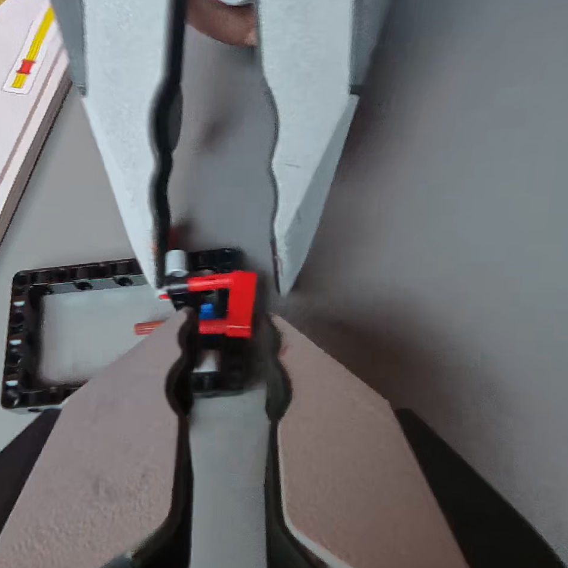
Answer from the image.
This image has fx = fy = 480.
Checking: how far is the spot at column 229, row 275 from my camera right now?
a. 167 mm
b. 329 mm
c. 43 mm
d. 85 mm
a
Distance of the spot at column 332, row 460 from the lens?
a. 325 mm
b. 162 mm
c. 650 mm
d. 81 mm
d
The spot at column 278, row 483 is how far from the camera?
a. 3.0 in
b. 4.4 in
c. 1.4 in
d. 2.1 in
a
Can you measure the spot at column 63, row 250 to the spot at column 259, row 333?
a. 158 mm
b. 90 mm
b
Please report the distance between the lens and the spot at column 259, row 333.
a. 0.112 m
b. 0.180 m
b
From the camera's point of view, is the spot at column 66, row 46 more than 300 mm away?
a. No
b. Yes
a
